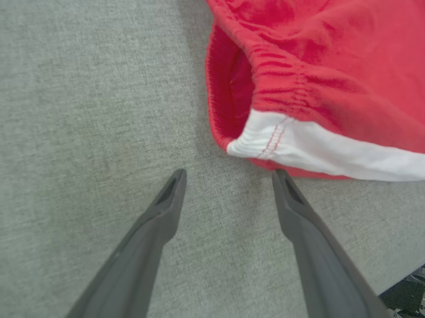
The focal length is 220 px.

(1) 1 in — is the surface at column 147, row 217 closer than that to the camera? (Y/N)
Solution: N.
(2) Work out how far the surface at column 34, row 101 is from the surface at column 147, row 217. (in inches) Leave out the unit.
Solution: 3.0
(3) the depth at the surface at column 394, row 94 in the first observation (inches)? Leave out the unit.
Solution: 5.6
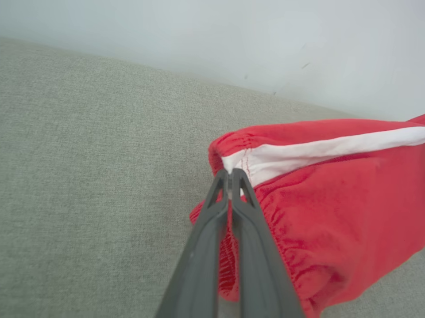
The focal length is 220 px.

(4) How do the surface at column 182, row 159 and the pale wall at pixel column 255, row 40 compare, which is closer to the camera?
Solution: surface at column 182, row 159
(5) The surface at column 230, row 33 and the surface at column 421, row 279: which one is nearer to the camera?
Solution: surface at column 421, row 279
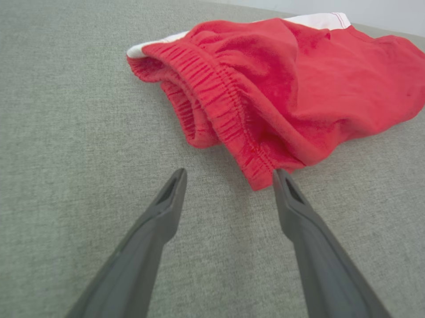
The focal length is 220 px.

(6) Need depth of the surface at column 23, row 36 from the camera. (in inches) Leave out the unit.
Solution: 6.5
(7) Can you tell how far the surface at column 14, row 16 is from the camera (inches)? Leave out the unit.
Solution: 7.0
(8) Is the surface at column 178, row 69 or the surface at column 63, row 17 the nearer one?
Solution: surface at column 178, row 69
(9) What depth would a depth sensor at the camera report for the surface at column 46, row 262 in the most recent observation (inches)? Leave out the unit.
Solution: 4.0
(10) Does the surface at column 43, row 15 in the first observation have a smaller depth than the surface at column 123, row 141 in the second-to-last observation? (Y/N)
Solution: Y.
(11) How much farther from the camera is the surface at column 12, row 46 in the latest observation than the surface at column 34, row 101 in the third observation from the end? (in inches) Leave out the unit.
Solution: 2.4
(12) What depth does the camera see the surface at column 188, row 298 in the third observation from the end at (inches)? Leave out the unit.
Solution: 3.9
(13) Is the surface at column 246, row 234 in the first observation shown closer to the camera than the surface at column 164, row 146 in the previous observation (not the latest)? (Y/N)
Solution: Y.
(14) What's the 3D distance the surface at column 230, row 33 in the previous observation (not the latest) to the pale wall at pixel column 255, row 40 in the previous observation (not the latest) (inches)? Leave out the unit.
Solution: 2.0
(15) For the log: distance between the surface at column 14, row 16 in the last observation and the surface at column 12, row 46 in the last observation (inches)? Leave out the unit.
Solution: 1.8
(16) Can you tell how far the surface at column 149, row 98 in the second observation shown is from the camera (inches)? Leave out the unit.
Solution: 9.2
